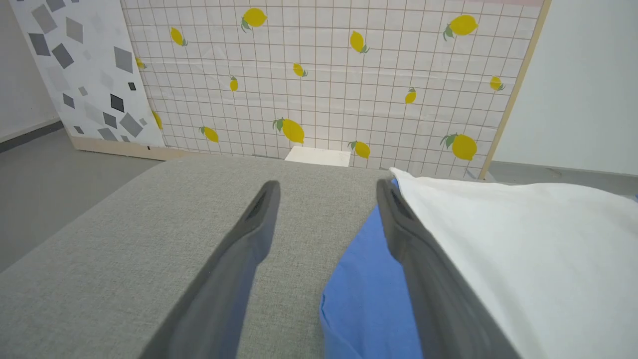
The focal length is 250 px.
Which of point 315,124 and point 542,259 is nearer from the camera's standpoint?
point 542,259

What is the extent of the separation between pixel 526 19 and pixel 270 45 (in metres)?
0.71

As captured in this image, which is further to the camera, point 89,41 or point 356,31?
point 89,41

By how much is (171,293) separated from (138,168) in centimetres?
109.9

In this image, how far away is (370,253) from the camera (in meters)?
0.23

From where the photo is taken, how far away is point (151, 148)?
1.09 metres

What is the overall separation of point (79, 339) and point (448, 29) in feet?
2.94

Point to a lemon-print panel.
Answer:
(324, 75)

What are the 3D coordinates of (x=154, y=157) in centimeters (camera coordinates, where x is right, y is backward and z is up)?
(-74.8, -111.6, 5.6)

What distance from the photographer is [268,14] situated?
729mm

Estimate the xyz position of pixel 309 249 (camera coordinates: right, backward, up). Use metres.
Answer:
(-0.008, -0.244, -0.079)

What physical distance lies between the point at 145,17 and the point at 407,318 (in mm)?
1085

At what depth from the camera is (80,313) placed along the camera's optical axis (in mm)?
184

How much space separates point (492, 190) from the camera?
0.32 meters

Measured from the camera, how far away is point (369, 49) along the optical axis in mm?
728

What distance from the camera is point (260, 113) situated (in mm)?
901

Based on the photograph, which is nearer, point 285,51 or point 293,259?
point 293,259

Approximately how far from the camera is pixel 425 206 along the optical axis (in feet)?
0.92
